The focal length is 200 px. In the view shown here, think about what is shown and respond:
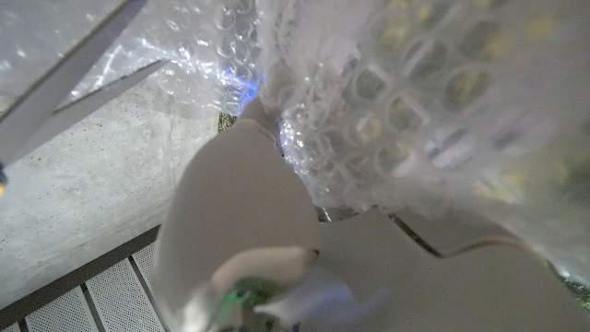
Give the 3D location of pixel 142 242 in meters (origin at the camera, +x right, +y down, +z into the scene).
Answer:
(-0.881, 0.389, 1.220)

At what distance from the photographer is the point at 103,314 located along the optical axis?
3.301ft

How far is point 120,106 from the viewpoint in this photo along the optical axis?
693 mm

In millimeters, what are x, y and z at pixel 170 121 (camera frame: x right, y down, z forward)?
(-506, -192, 861)

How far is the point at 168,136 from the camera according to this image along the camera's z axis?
35.54 inches

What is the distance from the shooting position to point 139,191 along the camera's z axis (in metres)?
1.00

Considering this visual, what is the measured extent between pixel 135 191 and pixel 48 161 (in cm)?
35.1

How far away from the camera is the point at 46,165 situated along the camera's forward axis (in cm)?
66.0

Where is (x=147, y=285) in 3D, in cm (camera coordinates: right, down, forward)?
(-77.6, 57.2, 111.6)

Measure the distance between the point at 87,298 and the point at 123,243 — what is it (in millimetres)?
258

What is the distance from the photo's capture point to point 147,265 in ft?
3.82

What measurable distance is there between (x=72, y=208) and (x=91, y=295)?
0.50 m

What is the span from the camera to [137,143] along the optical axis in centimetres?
82.8

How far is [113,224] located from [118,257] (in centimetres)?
23.5

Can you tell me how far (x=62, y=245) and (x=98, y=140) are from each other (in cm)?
55.2

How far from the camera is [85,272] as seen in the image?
1067mm

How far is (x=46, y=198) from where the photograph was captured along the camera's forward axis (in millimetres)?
728

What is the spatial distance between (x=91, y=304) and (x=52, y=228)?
17.37 inches
